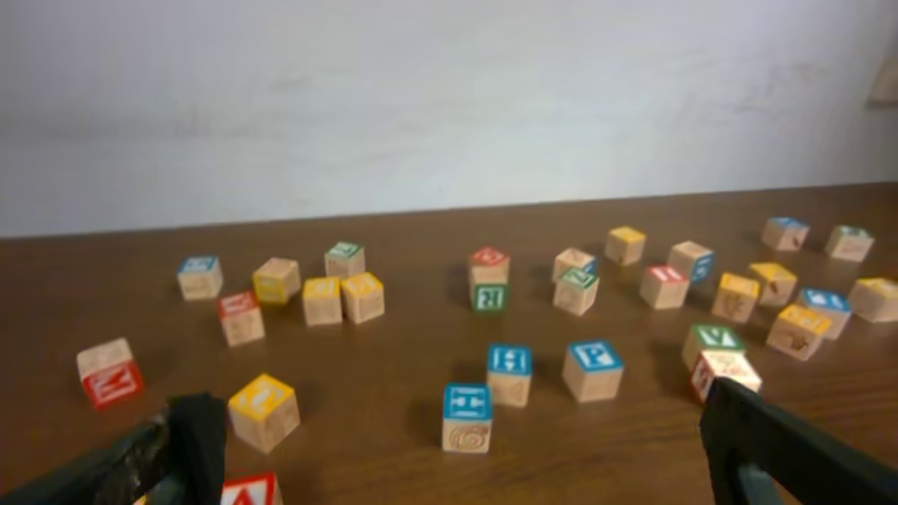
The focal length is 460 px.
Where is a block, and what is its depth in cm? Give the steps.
Position in the image: (263, 407)
Opposite edges: (239, 435), (290, 387)
Size in pixels = √((290 − 239)² + (435 − 387)²) = 70 px
Physical size ≈ 4.5 cm
Distance from the camera = focal length × physical size / size in pixels = 460 × 4.5 / 70 = 29.6 cm
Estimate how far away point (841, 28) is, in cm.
64.7
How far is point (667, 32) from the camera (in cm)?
59.9
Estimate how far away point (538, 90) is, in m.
0.601
